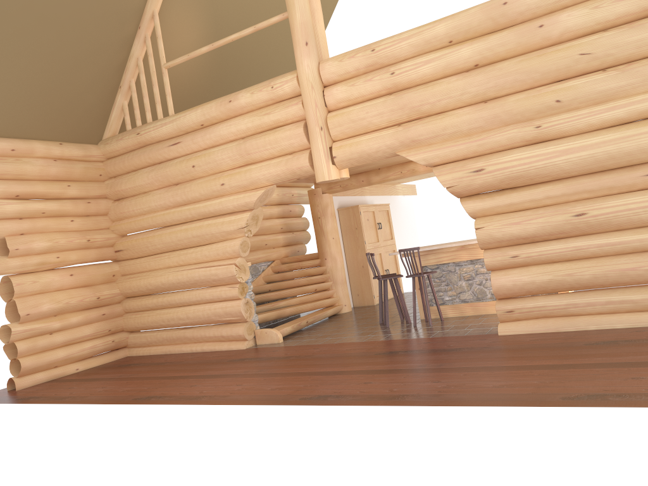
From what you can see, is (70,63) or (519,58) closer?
(519,58)

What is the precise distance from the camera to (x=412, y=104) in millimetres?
8102

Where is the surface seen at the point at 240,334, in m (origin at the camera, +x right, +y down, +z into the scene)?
(-1.50, 1.63, 10.02)

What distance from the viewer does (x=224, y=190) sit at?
32.8 ft

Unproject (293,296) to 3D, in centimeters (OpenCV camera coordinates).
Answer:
(-67, 119, 1249)

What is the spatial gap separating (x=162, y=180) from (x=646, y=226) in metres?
8.10

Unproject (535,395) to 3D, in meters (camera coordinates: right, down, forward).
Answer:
(1.85, 1.33, 4.90)

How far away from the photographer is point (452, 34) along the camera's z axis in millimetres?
7804

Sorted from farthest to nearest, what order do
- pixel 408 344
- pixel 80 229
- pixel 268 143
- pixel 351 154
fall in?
pixel 80 229 → pixel 268 143 → pixel 351 154 → pixel 408 344

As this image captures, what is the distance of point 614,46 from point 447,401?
4786 millimetres

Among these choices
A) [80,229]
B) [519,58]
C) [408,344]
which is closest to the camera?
[519,58]

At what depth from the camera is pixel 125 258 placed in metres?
11.6

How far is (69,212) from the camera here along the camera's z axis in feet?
35.1

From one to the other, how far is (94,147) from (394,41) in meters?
6.65

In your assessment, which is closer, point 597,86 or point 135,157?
point 597,86

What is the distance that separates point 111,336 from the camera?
36.9 feet

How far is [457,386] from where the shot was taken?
5573mm

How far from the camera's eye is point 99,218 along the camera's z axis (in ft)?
37.3

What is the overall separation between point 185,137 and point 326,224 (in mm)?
3873

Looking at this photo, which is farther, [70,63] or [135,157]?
[135,157]

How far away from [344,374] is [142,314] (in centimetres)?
592

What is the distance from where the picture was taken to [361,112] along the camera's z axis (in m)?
8.50

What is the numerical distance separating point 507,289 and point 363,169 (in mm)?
5098
